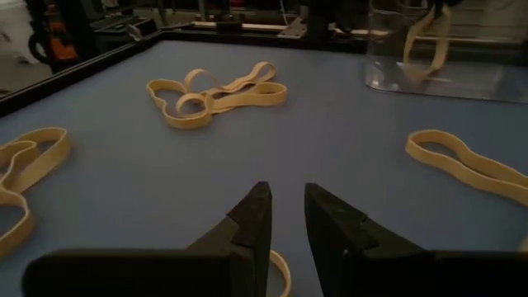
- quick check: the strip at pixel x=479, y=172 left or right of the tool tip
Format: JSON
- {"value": "right"}
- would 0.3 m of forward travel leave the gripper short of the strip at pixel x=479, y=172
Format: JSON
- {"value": false}
